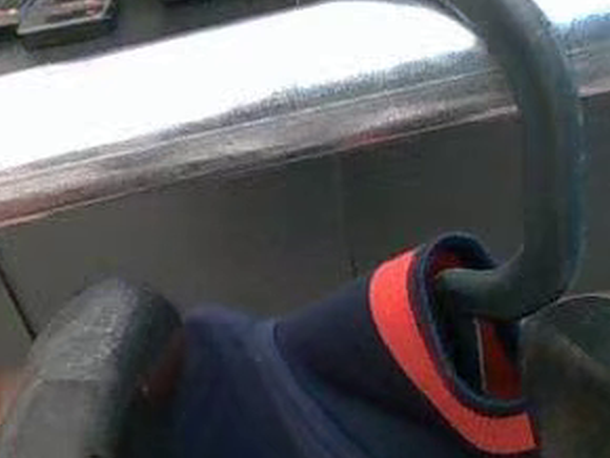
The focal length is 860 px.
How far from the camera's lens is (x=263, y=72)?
0.120 meters

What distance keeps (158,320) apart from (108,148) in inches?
1.46

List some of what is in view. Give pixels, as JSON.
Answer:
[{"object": "grey hanger", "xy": [550, 122]}]

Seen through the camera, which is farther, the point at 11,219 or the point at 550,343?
the point at 11,219

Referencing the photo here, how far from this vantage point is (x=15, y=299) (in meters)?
0.924

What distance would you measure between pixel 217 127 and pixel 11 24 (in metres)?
0.804

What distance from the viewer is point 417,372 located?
130 millimetres

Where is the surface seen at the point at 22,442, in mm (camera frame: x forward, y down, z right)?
(64, 16, -22)

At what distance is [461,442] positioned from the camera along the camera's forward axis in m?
0.132

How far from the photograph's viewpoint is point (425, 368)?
0.127 meters

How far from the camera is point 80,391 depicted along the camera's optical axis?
0.070 meters

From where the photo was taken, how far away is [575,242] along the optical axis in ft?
0.358

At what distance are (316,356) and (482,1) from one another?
72mm

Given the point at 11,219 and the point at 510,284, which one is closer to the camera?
the point at 510,284

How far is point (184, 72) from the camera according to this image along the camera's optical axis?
124 mm

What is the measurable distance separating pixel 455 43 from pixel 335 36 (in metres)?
0.017

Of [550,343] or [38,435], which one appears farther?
[550,343]

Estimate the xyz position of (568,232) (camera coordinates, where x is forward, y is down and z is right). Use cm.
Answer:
(10.9, 0.1, 3.4)
